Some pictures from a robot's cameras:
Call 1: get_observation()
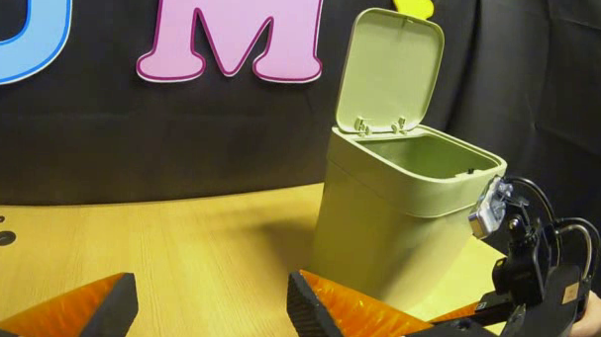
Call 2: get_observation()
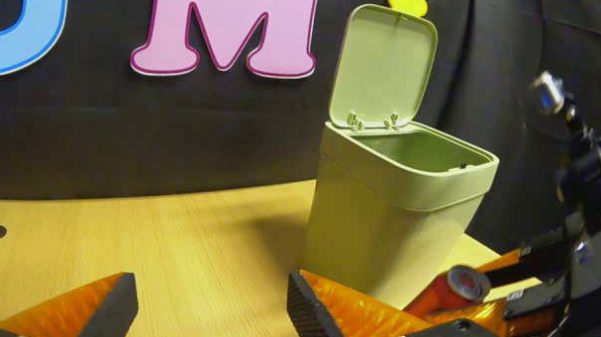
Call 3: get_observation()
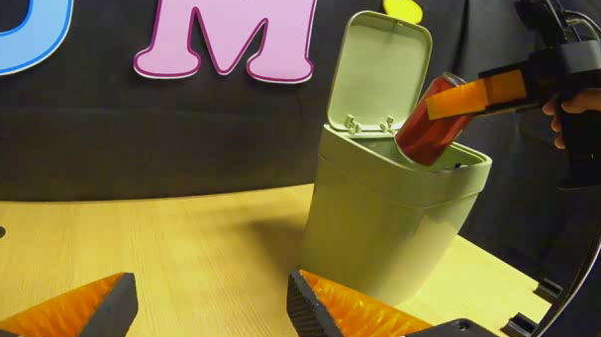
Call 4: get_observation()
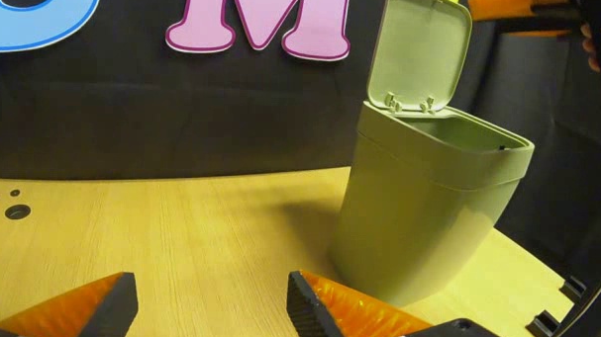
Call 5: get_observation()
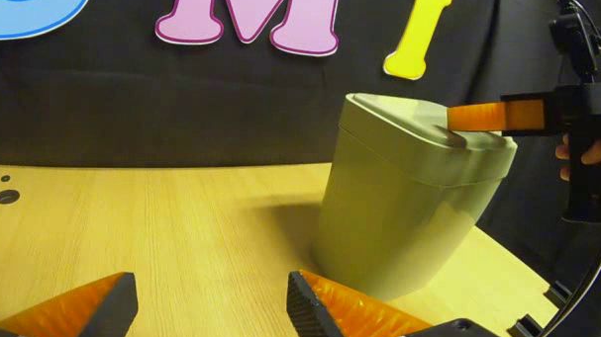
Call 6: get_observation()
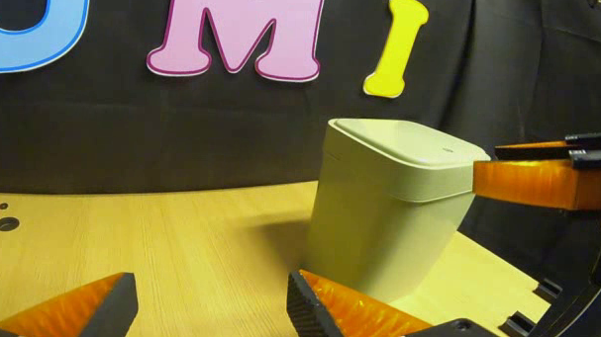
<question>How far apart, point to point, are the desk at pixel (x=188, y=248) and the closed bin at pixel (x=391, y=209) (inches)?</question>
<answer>13.9 inches.</answer>
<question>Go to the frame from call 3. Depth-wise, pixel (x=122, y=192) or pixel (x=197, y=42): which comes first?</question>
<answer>Pixel (x=197, y=42).</answer>
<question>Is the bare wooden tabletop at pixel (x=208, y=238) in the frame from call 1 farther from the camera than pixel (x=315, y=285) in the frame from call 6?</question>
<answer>Yep.</answer>
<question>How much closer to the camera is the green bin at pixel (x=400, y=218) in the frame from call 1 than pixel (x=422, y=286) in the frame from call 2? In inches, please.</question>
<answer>5.7 inches.</answer>
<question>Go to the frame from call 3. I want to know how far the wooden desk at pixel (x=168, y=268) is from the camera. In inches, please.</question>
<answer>18.0 inches.</answer>
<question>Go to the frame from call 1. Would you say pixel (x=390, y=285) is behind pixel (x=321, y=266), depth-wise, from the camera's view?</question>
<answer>Nope.</answer>
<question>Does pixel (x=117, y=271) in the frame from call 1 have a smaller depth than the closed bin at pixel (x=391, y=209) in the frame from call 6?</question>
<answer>Nope.</answer>
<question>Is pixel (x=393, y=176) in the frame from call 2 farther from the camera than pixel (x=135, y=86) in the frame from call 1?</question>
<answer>Nope.</answer>
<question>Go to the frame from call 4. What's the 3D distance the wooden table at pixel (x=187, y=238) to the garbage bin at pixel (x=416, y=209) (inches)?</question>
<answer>13.8 inches.</answer>
